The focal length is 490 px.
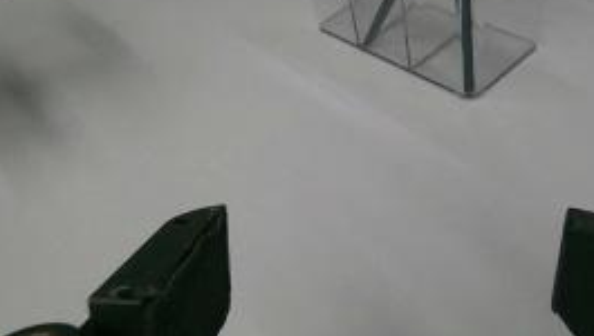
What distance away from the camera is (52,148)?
31.1 centimetres

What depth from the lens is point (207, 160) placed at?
264 mm

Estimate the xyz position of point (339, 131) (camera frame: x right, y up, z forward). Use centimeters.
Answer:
(2.2, 1.9, 25.0)

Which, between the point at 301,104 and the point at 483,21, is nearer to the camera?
the point at 483,21

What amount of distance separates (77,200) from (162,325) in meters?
0.226

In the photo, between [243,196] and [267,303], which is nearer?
[267,303]

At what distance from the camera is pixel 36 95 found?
36.1 centimetres

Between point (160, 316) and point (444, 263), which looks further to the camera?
point (444, 263)

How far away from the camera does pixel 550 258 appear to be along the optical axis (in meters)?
0.172

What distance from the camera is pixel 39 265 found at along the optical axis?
24.6 centimetres

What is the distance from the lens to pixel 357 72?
0.281 meters

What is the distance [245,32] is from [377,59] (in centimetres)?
10.6

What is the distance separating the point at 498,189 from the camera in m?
0.199

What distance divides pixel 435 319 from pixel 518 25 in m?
0.152

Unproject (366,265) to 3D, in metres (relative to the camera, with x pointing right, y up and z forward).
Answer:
(0.028, -0.039, 0.193)

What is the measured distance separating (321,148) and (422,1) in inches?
3.31

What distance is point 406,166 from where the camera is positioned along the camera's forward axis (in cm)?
22.2
